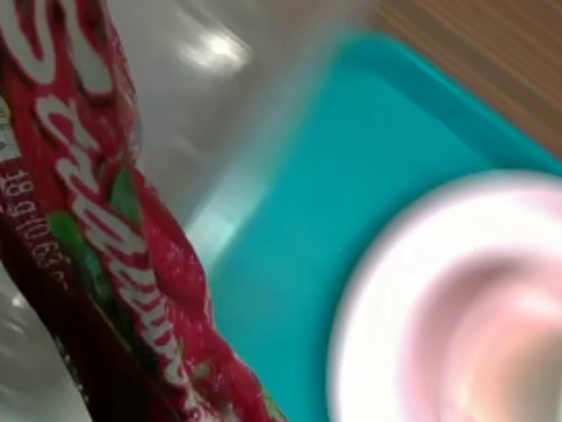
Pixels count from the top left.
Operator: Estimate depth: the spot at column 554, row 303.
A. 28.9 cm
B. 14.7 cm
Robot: A.
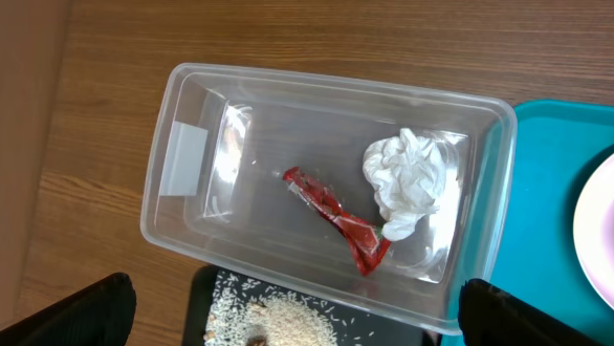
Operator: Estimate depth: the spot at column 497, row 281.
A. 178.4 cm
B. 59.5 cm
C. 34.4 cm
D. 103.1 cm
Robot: C.
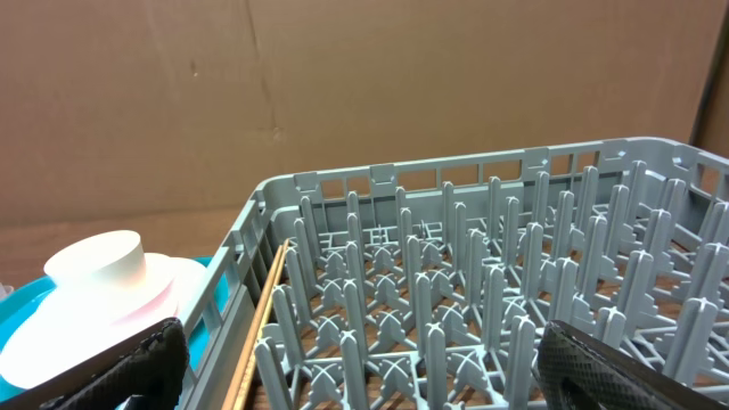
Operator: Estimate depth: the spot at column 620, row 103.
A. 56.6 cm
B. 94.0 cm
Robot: A.
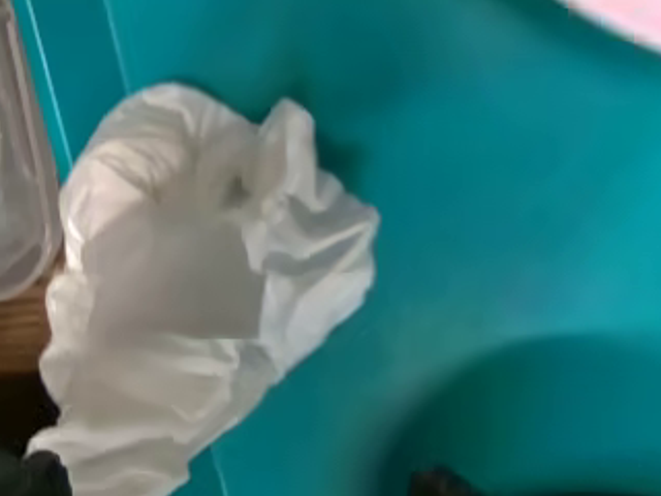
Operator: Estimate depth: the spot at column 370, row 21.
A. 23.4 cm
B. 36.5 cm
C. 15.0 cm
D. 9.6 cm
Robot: C.
